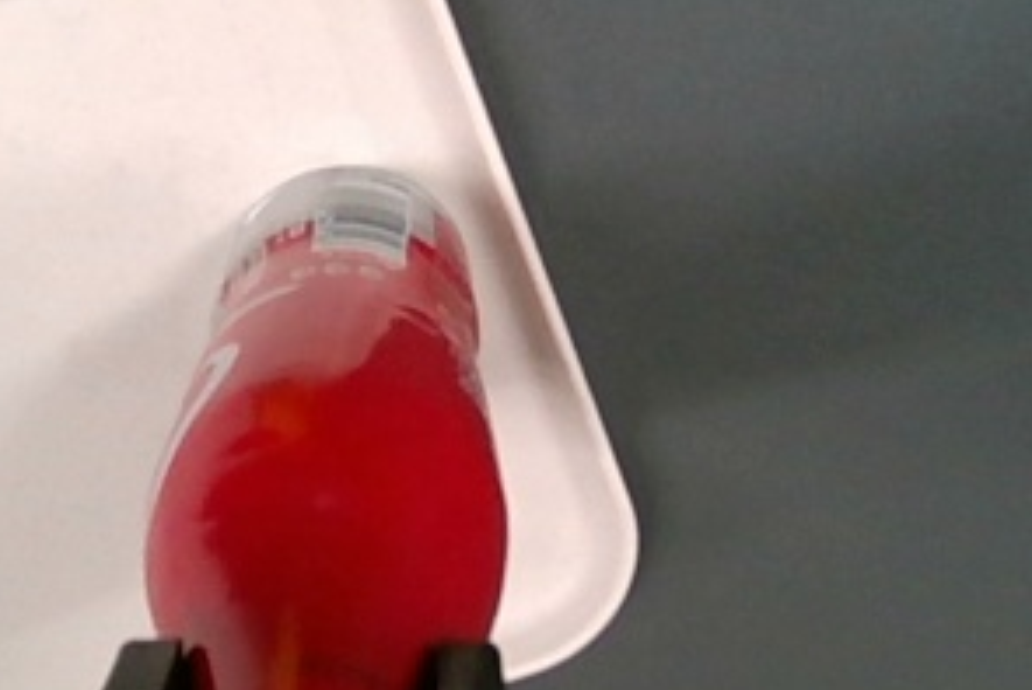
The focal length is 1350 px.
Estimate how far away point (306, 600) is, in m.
0.153
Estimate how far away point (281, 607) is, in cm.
15.2
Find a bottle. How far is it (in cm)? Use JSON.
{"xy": [327, 506], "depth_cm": 16.5}
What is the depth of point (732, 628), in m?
0.319
